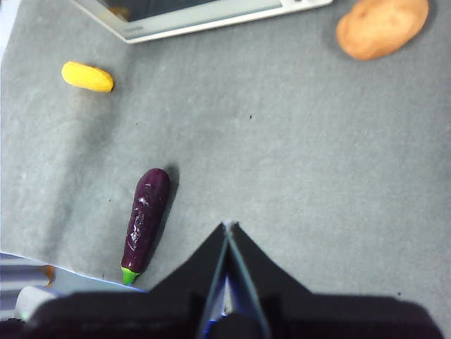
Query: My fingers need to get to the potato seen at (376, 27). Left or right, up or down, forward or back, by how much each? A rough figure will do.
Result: right 6 inches / up 3 inches / forward 10 inches
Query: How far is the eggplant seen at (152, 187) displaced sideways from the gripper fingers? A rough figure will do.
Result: left 4 inches
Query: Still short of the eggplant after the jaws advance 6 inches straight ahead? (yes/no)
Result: yes
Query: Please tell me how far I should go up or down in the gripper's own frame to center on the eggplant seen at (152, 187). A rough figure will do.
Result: down 4 inches
